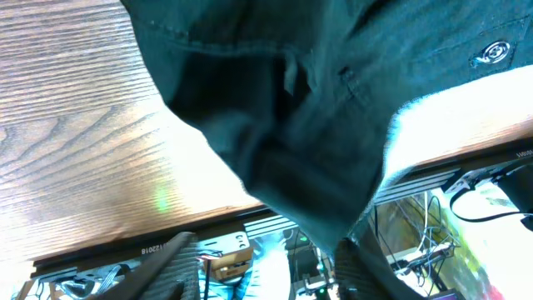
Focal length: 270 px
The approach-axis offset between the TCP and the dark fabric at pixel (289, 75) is 10.2 cm.
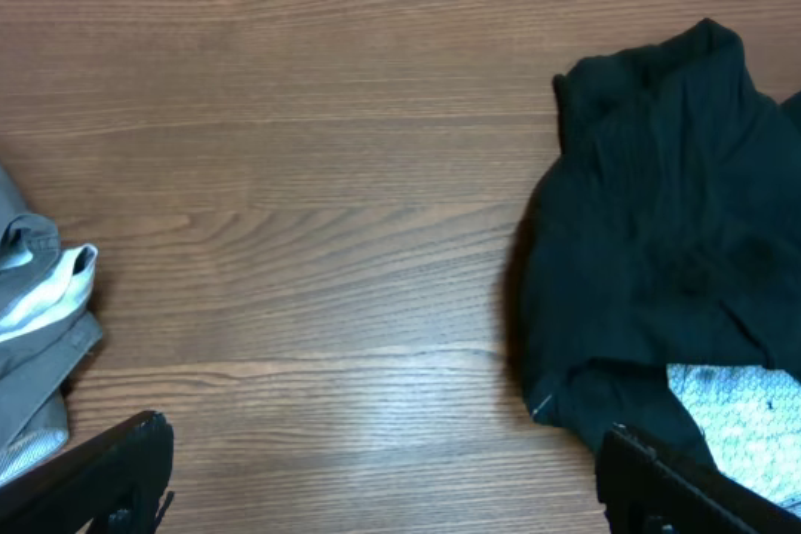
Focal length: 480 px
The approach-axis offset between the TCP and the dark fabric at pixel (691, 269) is 26.1 cm.
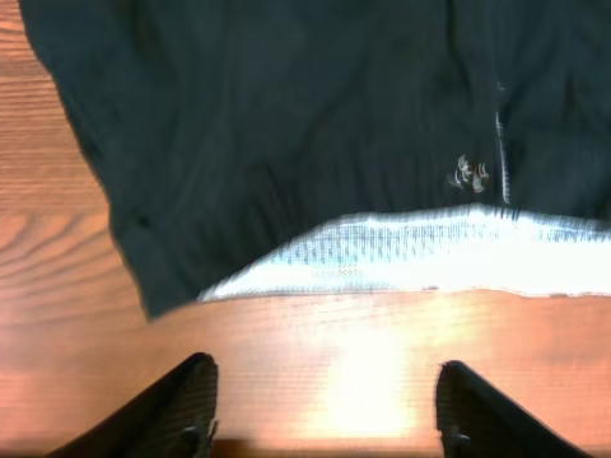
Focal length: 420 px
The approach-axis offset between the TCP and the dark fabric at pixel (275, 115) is 16.2 cm.
